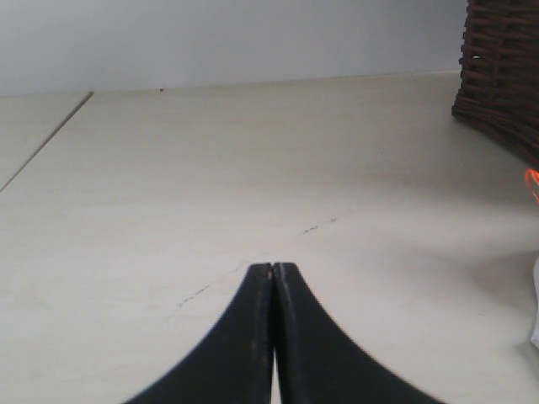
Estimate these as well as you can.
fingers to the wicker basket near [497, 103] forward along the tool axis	0.354 m
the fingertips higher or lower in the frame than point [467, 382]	higher
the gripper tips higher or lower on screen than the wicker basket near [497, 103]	lower
